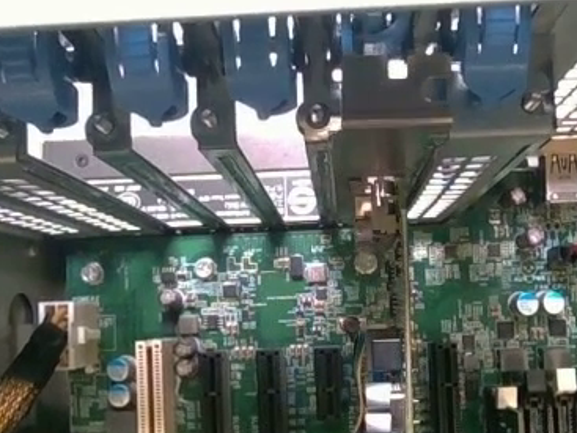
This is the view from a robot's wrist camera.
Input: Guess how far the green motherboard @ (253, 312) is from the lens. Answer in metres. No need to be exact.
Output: ~0.22 m.
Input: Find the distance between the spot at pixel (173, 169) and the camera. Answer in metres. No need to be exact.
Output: ~0.15 m.
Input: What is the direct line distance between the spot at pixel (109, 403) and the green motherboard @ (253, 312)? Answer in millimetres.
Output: ~61 mm.
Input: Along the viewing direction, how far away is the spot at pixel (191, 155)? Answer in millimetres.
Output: ~141 mm.
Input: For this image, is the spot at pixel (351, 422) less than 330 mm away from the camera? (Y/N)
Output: Y.
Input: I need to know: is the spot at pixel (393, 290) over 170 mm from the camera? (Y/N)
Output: Y.
